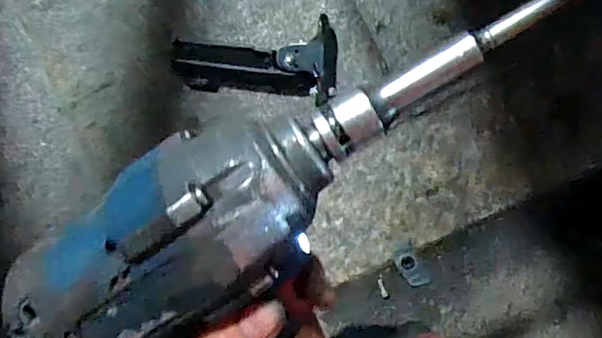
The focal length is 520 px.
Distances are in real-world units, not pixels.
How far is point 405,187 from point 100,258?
0.337 m

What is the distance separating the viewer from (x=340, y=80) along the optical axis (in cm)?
47.8

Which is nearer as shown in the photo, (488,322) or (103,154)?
(488,322)

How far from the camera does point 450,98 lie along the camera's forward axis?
0.470 meters

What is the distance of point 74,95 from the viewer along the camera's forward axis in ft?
1.701

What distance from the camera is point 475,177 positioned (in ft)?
1.544

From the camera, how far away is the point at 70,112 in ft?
1.699

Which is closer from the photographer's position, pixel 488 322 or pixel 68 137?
pixel 488 322

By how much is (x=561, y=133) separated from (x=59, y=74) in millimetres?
484

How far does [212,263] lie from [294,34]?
340 mm

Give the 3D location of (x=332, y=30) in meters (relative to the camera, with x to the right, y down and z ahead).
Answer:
(0.030, -0.130, 0.484)

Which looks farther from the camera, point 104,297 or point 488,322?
point 488,322

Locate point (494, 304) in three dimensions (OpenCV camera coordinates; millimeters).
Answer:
(176, 123, 466)

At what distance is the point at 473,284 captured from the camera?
1.543 feet

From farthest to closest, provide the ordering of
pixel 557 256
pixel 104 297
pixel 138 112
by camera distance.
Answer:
pixel 138 112, pixel 557 256, pixel 104 297

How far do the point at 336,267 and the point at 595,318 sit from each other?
0.229m

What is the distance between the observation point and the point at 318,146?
0.658ft

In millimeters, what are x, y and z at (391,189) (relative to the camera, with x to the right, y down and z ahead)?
(85, 19, 481)

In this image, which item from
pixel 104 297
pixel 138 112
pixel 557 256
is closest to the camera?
pixel 104 297

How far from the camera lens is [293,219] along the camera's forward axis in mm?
194

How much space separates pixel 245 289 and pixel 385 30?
0.341 meters

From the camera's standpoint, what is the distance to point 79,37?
1.710 ft

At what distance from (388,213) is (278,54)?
0.587 ft
